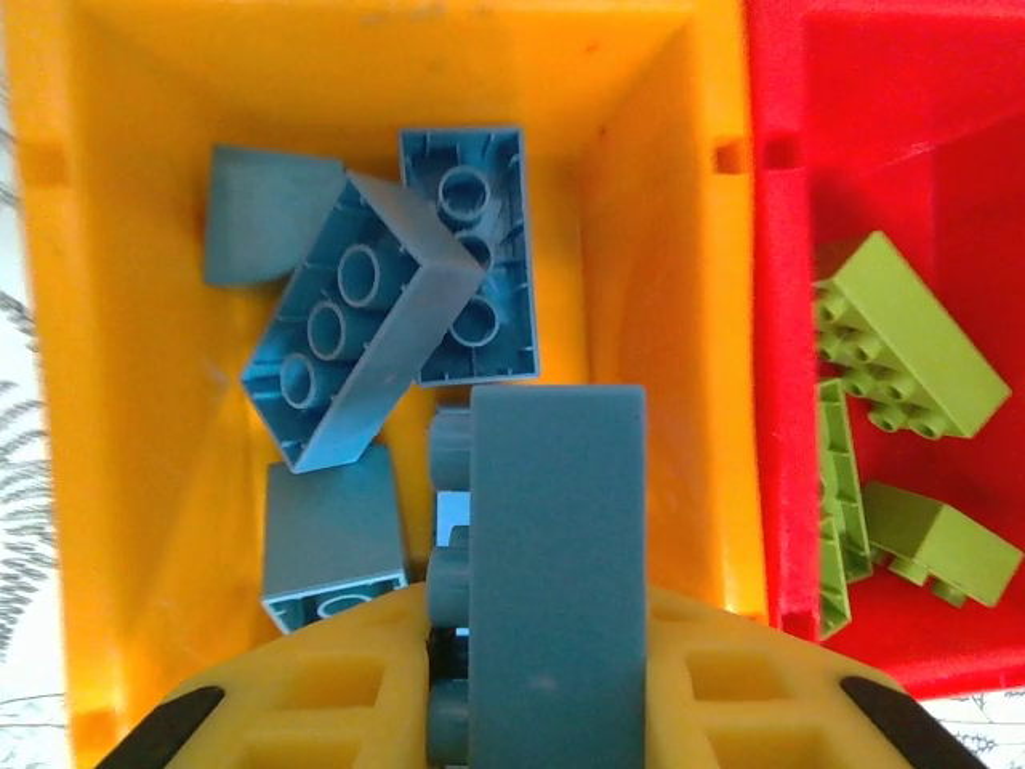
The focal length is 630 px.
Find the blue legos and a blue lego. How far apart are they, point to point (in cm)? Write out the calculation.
Blue legos: pixel (361, 329), depth ≈ 13.8 cm
Blue lego: pixel (553, 561), depth ≈ 6.6 cm
Difference in the image plane ≈ 4.9 cm
Depth difference = 13.8 − 6.6 = 7.2 cm
Distance = √(difference in the image plane² + depth difference²) = √(4.9² + 7.2²) = 8.7 cm
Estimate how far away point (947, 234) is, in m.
0.200
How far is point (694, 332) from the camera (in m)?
0.120
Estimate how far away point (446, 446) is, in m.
0.075
